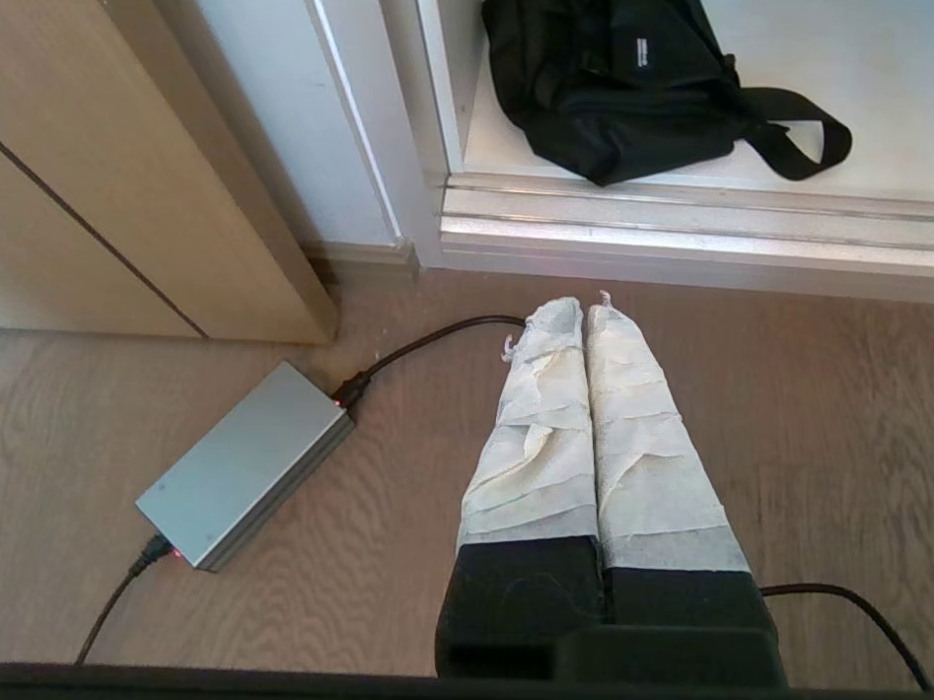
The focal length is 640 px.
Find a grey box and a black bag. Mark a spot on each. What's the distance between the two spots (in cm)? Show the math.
Grey box: pixel (235, 476), depth ≈ 67.9 cm
Black bag: pixel (625, 100), depth ≈ 73.7 cm
Offset across the image ≈ 60.0 cm
Depth offset = 73.7 − 67.9 = 5.8 cm
Straight-line distance = √(offset across the image² + depth offset²) = √(60.0² + 5.8²) = 60.3 cm
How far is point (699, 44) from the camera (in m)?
0.81
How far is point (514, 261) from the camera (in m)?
0.82
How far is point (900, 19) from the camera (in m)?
0.90
